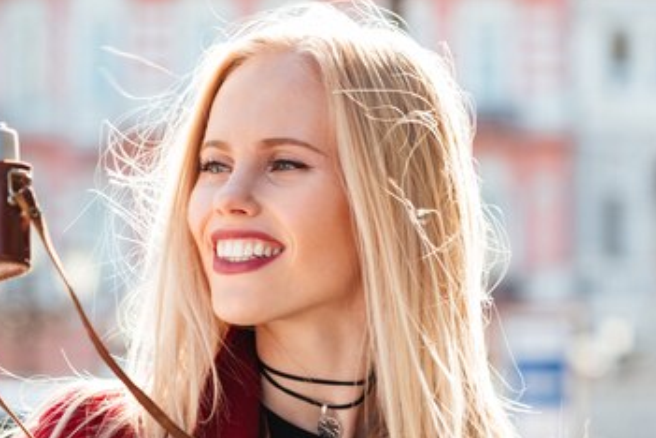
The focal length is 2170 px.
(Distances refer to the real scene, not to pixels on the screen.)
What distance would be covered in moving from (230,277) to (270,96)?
10.3 inches

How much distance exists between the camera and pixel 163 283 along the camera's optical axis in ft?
10.1

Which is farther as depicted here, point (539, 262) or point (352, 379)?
point (539, 262)

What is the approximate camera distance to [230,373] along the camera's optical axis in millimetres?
3042

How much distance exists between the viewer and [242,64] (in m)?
3.08

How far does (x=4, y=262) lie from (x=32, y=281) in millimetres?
33880

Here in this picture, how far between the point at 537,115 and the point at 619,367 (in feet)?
27.4

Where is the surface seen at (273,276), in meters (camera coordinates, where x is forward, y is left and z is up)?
(2.98, 0.07, -0.08)

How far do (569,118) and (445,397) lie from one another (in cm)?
4028

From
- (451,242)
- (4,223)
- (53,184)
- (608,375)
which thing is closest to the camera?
(4,223)

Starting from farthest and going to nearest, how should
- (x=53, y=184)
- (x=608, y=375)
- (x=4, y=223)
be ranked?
(x=53, y=184) → (x=608, y=375) → (x=4, y=223)

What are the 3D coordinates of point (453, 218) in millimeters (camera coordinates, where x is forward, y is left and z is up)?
(3138, -180, 1)

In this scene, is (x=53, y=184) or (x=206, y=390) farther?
(x=53, y=184)

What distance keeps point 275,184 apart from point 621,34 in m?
43.9

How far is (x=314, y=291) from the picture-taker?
302 centimetres

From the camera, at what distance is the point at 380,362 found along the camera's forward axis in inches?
119

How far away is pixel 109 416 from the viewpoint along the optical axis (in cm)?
296

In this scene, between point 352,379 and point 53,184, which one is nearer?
point 352,379

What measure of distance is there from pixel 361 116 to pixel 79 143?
1551 inches

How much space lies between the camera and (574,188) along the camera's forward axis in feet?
146

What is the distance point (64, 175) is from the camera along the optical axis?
42.2 meters

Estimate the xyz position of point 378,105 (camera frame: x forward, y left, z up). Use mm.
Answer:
(3034, -70, 158)

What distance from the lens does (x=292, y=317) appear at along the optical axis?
3075mm
